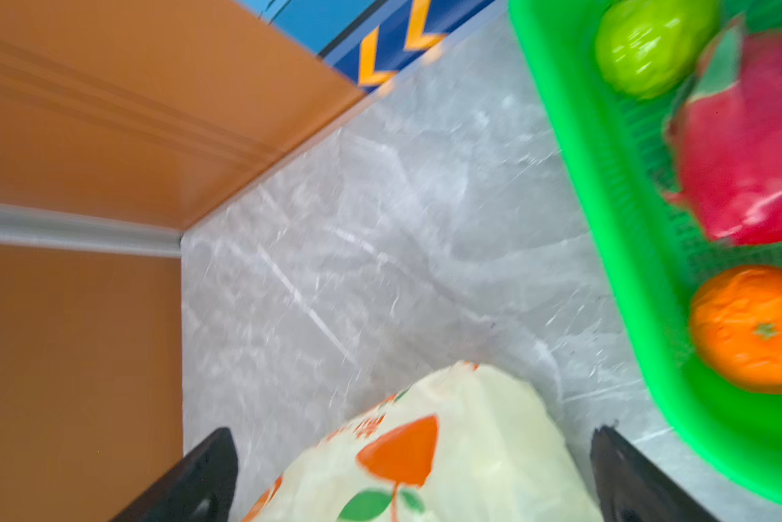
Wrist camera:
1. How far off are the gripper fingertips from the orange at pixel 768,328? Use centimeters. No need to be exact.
About 23 cm straight-line.
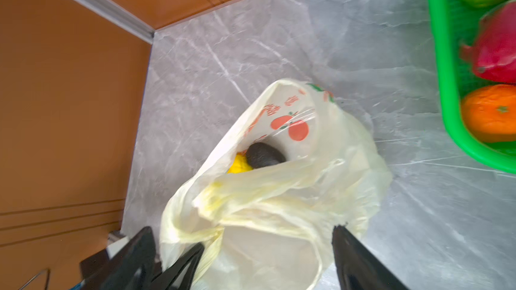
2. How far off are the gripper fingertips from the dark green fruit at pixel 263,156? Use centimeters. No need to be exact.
About 32 cm straight-line.
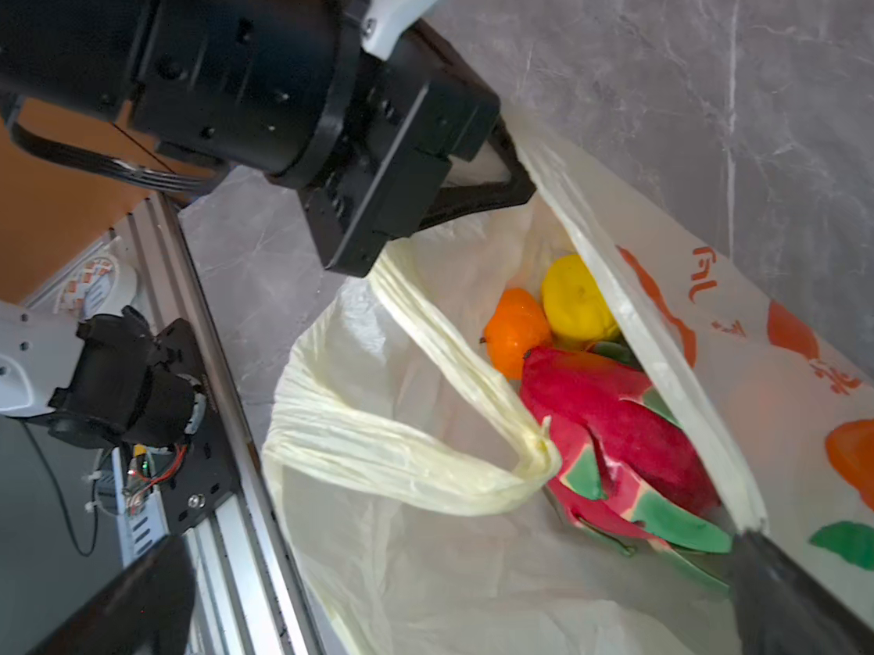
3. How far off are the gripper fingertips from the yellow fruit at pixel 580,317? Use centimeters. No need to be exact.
About 27 cm straight-line.
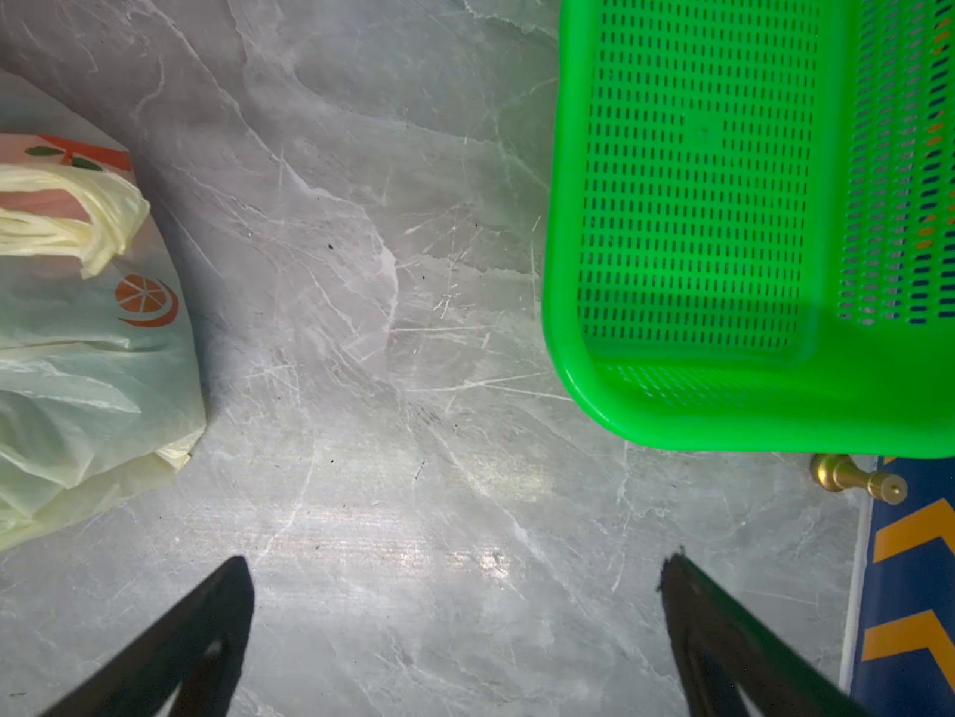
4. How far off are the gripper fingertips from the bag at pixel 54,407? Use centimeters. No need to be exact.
About 22 cm straight-line.
